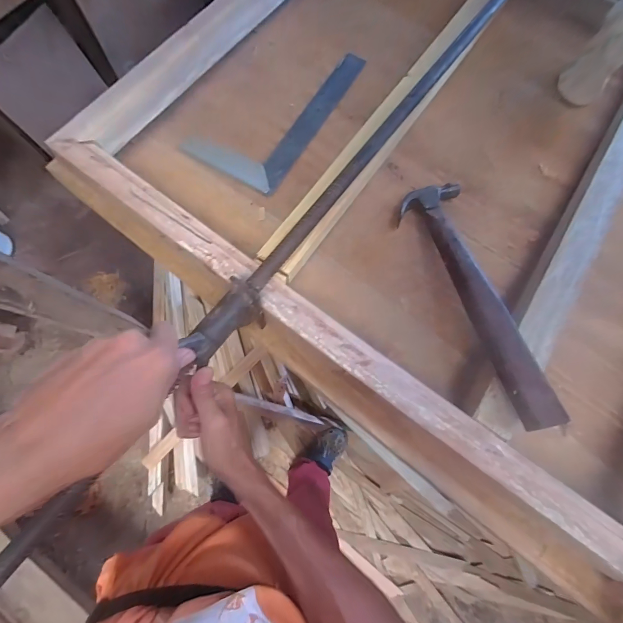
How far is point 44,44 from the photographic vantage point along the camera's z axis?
1.44 m

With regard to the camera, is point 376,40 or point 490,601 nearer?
point 376,40

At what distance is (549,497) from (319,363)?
263mm

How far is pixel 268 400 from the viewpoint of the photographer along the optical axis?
1279 millimetres

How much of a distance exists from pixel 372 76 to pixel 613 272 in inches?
18.76

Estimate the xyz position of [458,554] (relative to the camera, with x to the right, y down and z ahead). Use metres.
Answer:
(0.558, 0.928, 1.303)

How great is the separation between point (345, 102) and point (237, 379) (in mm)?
951

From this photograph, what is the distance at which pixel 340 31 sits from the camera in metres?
0.59

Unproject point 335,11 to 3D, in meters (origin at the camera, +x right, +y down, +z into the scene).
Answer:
(0.042, -0.532, 0.607)

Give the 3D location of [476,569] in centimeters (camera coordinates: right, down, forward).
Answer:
(62.8, 99.1, 131.3)

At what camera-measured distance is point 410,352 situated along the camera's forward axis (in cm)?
44.4

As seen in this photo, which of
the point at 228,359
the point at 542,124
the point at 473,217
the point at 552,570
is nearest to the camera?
the point at 552,570

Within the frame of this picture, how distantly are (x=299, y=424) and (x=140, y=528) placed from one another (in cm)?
73.1

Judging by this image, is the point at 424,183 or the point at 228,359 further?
the point at 228,359

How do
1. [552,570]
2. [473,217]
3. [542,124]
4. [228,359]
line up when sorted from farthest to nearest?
[228,359]
[542,124]
[473,217]
[552,570]

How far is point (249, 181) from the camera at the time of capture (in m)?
0.49

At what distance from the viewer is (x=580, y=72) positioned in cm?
54.3

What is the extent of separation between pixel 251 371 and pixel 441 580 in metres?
1.07

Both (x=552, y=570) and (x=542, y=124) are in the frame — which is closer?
(x=552, y=570)

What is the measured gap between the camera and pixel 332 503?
1.35 metres

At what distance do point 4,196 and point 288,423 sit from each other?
190.0cm

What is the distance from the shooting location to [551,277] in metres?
0.41

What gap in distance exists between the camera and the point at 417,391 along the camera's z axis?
359 mm
